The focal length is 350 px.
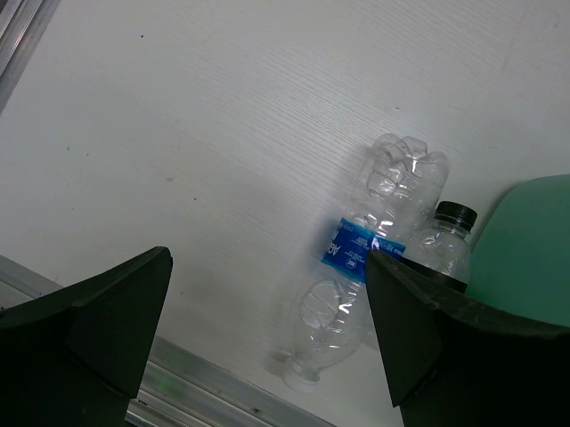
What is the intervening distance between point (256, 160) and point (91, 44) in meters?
0.177

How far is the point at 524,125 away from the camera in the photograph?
1.076ft

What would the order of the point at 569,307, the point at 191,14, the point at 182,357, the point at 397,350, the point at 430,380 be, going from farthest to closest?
the point at 182,357
the point at 191,14
the point at 569,307
the point at 397,350
the point at 430,380

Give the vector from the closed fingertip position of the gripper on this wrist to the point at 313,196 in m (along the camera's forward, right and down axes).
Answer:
(0.173, 0.037, -0.036)

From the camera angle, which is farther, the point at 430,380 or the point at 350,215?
the point at 350,215

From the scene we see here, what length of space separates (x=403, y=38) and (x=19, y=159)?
362 mm

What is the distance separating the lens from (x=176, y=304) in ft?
1.060

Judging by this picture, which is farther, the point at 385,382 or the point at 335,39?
the point at 385,382

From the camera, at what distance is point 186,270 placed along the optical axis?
321mm

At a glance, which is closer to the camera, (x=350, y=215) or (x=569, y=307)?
(x=569, y=307)

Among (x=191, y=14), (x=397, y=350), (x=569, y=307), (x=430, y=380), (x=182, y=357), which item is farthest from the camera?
(x=182, y=357)

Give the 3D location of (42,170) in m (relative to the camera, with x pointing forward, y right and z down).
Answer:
(0.308, -0.210, -0.042)

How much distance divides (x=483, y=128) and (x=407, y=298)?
296 millimetres

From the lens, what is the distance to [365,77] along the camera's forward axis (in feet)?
1.041

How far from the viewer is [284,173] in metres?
0.319

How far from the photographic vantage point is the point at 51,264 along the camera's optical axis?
1.031ft

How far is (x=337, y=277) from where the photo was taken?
0.328 meters

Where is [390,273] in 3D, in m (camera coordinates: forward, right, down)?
(0.115, 0.037, 0.019)

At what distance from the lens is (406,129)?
323 mm

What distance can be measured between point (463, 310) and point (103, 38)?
0.346 metres

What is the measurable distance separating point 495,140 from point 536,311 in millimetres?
172

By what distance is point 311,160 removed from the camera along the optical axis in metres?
0.320

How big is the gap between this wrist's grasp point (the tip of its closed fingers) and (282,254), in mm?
177

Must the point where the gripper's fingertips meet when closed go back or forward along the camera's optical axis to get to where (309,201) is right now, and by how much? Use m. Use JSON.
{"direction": "forward", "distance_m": 0.173}

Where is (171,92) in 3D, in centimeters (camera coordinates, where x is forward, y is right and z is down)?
(30.9, -9.5, -11.0)

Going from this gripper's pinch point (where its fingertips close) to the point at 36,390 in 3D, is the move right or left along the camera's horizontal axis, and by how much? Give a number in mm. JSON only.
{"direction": "left", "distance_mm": 45}

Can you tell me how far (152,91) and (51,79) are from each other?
0.089 m
